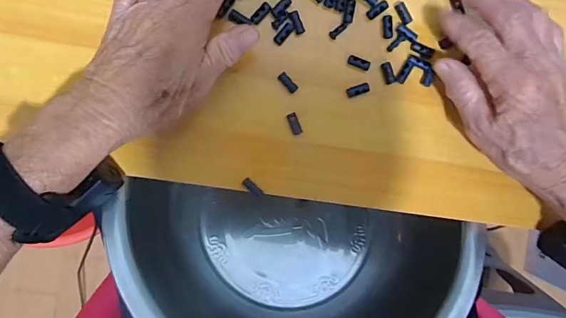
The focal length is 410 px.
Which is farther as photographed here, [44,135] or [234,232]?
[234,232]

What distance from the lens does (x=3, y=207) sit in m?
0.231

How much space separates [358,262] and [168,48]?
299 mm

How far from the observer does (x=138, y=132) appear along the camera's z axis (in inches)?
10.60

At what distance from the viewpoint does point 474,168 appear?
35.3 centimetres

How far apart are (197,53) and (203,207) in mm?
200

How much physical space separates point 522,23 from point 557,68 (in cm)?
4.1

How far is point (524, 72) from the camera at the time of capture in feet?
0.908

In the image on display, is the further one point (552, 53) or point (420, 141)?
point (420, 141)

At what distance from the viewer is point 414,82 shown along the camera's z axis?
34.7 cm

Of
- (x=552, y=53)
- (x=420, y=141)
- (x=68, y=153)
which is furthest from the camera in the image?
(x=420, y=141)

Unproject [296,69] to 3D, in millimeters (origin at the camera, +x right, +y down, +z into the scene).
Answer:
(11, -74, 337)

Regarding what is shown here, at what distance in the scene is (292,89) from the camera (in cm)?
33.4

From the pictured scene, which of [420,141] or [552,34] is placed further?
[420,141]

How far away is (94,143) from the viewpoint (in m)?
0.252

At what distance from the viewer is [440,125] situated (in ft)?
1.152

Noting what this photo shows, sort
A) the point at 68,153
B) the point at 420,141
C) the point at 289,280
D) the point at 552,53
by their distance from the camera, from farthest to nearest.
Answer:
the point at 289,280 → the point at 420,141 → the point at 552,53 → the point at 68,153

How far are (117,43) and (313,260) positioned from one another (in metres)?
0.289

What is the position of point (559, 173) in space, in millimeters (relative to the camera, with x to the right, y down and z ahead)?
(198, 10, 292)

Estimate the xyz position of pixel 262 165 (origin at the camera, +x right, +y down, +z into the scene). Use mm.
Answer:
(-17, 5, 337)

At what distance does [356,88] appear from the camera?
0.340m

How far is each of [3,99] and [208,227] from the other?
0.217m

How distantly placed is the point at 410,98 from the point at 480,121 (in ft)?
0.203
